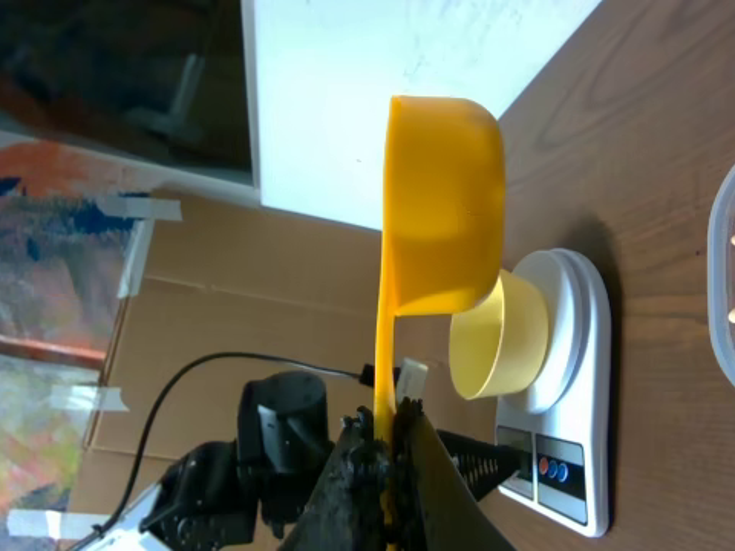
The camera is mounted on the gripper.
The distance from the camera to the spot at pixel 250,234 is 120.1 cm.
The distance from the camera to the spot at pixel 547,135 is 55.0 cm.
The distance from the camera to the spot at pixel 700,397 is 28.8 cm.
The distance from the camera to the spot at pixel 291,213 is 122.8 cm.
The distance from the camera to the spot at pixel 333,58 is 65.4 cm.
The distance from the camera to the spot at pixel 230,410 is 111.9 cm.
